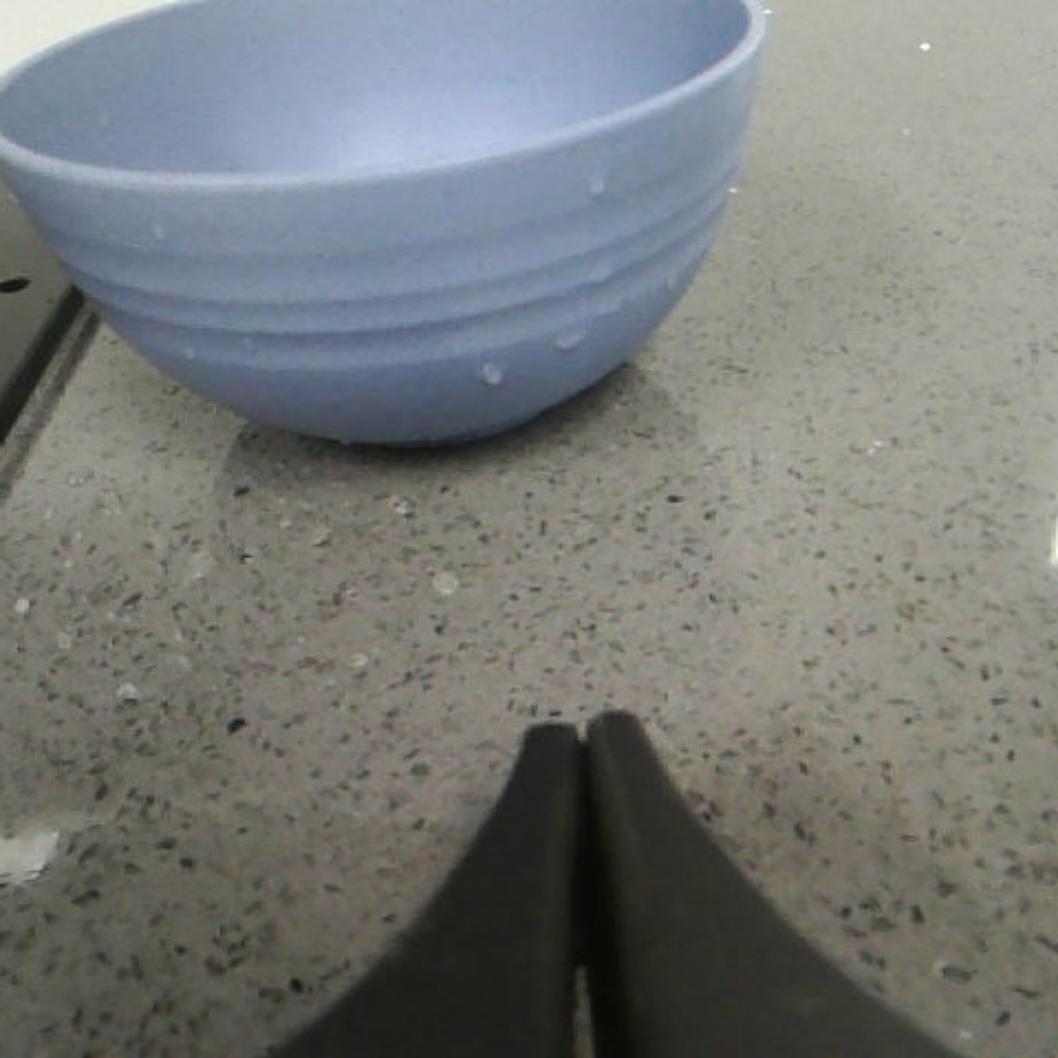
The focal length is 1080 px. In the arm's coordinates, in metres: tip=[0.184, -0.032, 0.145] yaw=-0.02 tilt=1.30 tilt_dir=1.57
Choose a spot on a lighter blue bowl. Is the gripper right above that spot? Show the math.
Lighter blue bowl: pixel (391, 221)
Going straight down, the gripper lands at: (617, 964)
Error right in the picture ≈ -0.025 m
Error up in the picture ≈ 0.079 m
Picture right, in the arm's axes = (cos(yaw), sin(yaw)) = (cos(-0.02), sin(-0.02)) = (1.000, -0.020)
Picture up, in the arm's axes = (-sin(yaw), cos(yaw)) = (0.020, 1.000)
Move = error right × picture right + error up × picture up = -0.025 × (1.000, -0.020) + 0.079 × (0.020, 1.000) = (-0.023, 0.080) m
Target = tip + move = (0.184, -0.032) + (-0.023, 0.080) = (0.161, 0.048) m
Distance to move = √((-0.023)² + 0.080²) = 0.083 m
Lined up (within 0.02 m)? 0.083 ≥ 0.02, so no
